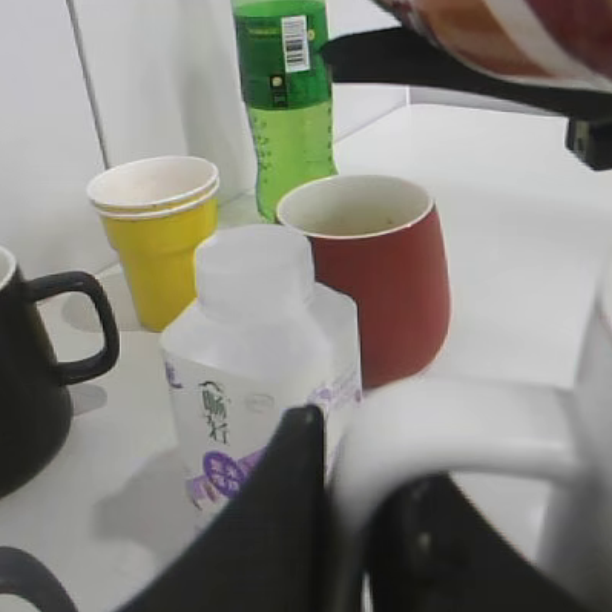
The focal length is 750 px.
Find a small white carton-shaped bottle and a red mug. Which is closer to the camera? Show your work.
Small white carton-shaped bottle: pixel (259, 362), depth ≈ 23.7 cm
Red mug: pixel (367, 270), depth ≈ 33.7 cm
Compare the depths: 23.7 < 33.7
Closer to the camera: small white carton-shaped bottle
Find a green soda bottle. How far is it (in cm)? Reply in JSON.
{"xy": [284, 63], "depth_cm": 47.4}
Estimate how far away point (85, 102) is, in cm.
47.6
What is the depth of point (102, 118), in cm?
48.9
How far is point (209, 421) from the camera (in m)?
0.250
